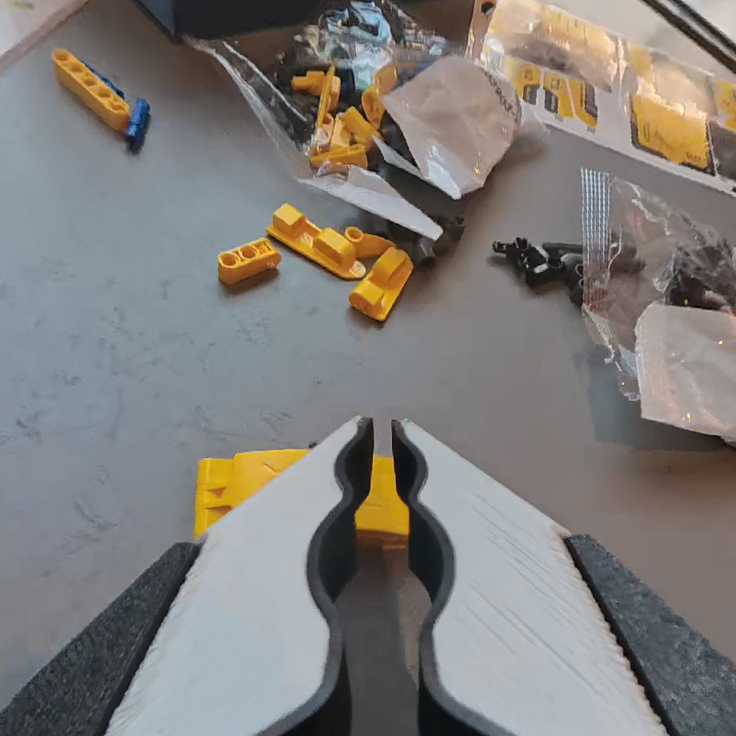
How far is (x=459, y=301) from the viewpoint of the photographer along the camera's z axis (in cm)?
24.6

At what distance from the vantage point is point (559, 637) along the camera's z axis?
0.237 ft

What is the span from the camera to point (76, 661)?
7.0 centimetres

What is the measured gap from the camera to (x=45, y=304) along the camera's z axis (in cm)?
20.1

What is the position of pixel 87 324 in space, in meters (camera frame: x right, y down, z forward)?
(-0.088, -0.009, 0.199)

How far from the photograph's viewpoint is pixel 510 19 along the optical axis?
39.7cm

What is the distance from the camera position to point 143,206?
237 mm

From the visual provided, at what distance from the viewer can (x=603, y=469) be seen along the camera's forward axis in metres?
0.210

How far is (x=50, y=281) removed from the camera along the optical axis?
0.676 feet

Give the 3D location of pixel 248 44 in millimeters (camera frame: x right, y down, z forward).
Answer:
(-53, -139, 315)

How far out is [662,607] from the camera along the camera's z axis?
0.077m
